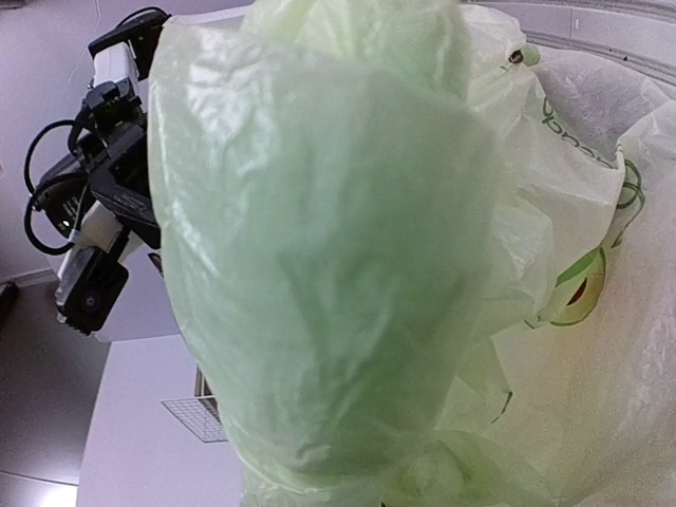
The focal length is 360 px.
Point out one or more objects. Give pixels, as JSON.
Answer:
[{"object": "bag", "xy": [338, 255]}]

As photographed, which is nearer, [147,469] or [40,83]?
[40,83]

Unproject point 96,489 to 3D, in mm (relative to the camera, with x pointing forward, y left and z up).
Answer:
(645, 595, -621)

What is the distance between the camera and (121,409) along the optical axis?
85.1 cm

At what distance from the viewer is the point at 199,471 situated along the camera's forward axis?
0.698 metres

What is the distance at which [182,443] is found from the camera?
761 millimetres

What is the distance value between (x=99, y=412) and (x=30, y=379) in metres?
0.488

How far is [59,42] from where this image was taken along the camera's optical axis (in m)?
0.549

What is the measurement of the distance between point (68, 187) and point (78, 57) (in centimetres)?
61.0

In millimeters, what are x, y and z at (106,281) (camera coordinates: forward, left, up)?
(211, 150, -23)

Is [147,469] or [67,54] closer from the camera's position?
[67,54]

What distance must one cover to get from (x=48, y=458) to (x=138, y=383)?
411 millimetres

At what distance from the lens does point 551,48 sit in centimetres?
18.2

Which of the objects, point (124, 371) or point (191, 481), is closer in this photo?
point (191, 481)

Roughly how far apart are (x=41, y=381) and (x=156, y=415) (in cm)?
61.2

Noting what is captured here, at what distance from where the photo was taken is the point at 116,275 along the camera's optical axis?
0.717 feet

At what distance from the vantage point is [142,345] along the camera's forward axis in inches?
41.16

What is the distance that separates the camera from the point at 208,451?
74.3 cm
